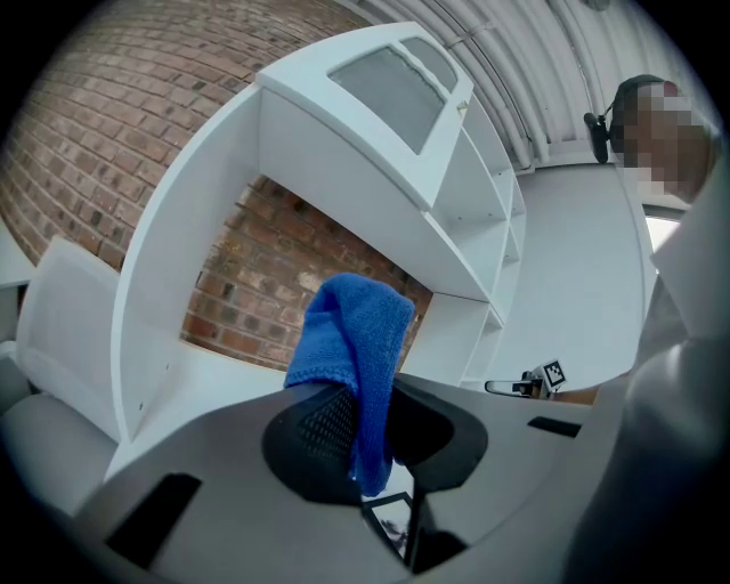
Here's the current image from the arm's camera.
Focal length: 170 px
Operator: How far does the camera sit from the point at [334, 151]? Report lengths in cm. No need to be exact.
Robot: 20 cm
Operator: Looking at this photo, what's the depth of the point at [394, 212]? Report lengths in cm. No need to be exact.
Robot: 29 cm
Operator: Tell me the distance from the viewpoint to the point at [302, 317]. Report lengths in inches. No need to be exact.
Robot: 19 in
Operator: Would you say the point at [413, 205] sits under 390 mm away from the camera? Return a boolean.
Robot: true
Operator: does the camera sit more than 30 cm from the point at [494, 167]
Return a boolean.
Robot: true
